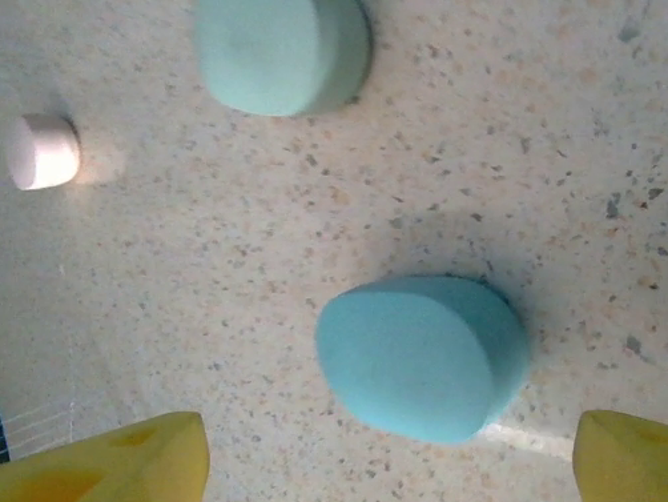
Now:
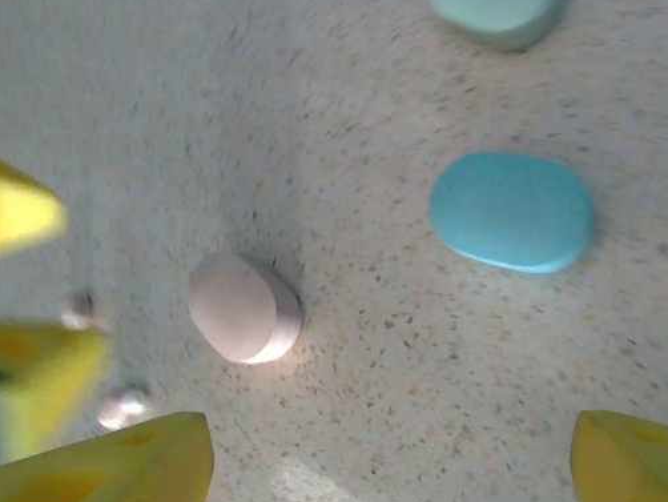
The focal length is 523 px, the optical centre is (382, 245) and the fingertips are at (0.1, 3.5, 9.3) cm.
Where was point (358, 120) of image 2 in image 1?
[247, 241]
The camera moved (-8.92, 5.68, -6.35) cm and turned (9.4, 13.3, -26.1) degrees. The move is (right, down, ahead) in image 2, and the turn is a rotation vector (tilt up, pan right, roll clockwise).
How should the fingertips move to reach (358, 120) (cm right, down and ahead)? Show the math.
Match in image 1: (247, 241)
Lens distortion: small
With the camera's turn undone = (247, 241) rotated by (-9.4, -13.3, 26.1) degrees = (108, 234)
Disparity in x = 108 − 358 = -250 px
Pixels from centre = 108 − 382 = -274 px
Depth = (focal length × move right − pixels from centre × move ahead) / disparity = (523 × (-8.92) − (-274) × (-6.35)) / (-250) = (-4665.16 − 1739.9) / (-250) = -6405.06 / (-250) = 25.6 cm
Right of the camera = (x − centre x) × depth / focal length = (358 − 382) × 25.6 / 523 = -1.2 cm
Down from the camera = (y − centre y) × depth / focal length = (120 − 245) × 25.6 / 523 = -6.1 cm
Offset = (right, down, depth) − fingertips = (-1.2, -6.1, 25.6) − (0.1, 3.5, 9.3) = (-1.3, -9.6, 16.3) cm
Between the fingers? no
